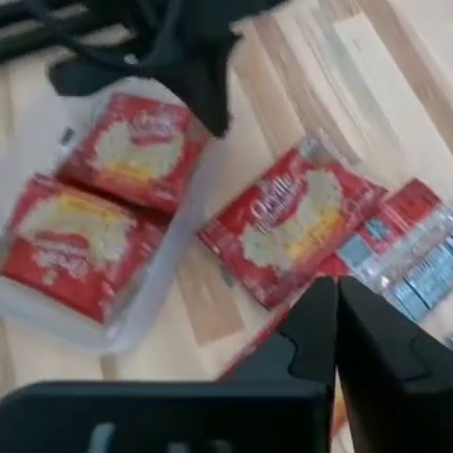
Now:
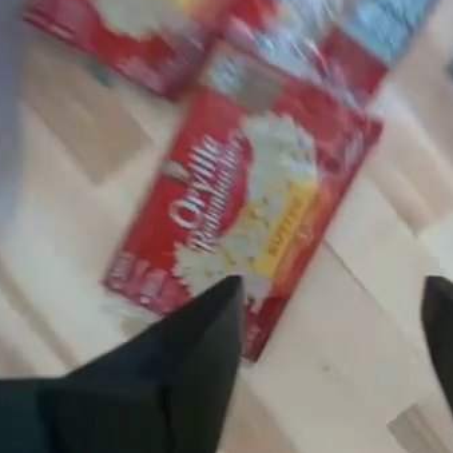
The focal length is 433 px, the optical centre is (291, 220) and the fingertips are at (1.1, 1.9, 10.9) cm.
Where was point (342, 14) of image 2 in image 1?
[386, 288]
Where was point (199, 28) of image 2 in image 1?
[297, 273]
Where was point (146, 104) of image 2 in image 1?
[249, 305]
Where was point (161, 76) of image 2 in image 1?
[265, 292]
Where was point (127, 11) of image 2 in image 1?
[258, 250]
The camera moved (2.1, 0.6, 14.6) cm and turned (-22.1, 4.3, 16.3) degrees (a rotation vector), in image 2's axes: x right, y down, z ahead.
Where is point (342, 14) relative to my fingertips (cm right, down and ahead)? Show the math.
Same point in image 1: (386, 288)
Lens distortion: small
Without the rotation = (386, 288) rotated by (22.1, -4.3, -16.3) degrees = (346, 96)
Parallax in y = 96 − 14 = 82 px
Pixels from centre = 96 − 220 = -124 px
Depth = (focal length × move down − pixels from centre × move ahead) / parallax = (433 × 0.6 − (-124) × 14.6) / 82 = (259.8 − (-1810.4)) / 82 = 2070.2 / 82 = 25.2 cm
Right of the camera = (x − centre x) × depth / focal length = (342 − 291) × 25.2 / 433 = 3.0 cm
Down from the camera = (y − centre y) × depth / focal length = (14 − 220) × 25.2 / 433 = -12.0 cm
From the fingertips = (right, down, depth) − fingertips = (3.0, -12.0, 25.2) − (1.1, 1.9, 10.9) = (1.9, -13.9, 14.3) cm
Between the fingers? no
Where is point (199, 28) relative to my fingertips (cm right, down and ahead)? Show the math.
Same point in image 1: (297, 273)
Lens distortion: small
Without the rotation = (297, 273) rotated by (22.1, -4.3, -16.3) degrees = (255, 106)
Parallax in y = 106 − 28 = 78 px
Pixels from centre = 106 − 220 = -114 px
Depth = (focal length × move down − pixels from centre × move ahead) / parallax = (433 × 0.6 − (-114) × 14.6) / 78 = (259.8 − (-1664.4)) / 78 = 1924.2 / 78 = 24.7 cm
Right of the camera = (x − centre x) × depth / focal length = (199 − 291) × 24.7 / 433 = -5.2 cm
Down from the camera = (y − centre y) × depth / focal length = (28 − 220) × 24.7 / 433 = -11.0 cm
From the fingertips = (right, down, depth) − fingertips = (-5.2, -11.0, 24.7) − (1.1, 1.9, 10.9) = (-6.3, -12.9, 13.8) cm
Between the fingers? no
